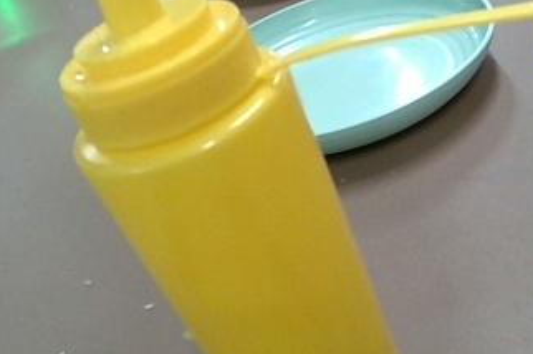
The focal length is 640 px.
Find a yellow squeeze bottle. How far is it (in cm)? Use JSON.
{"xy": [199, 153], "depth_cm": 11.6}
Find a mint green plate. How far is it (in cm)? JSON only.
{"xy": [364, 93], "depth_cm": 38.2}
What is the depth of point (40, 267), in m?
0.344
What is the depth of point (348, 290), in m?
0.153
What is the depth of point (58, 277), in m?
0.332
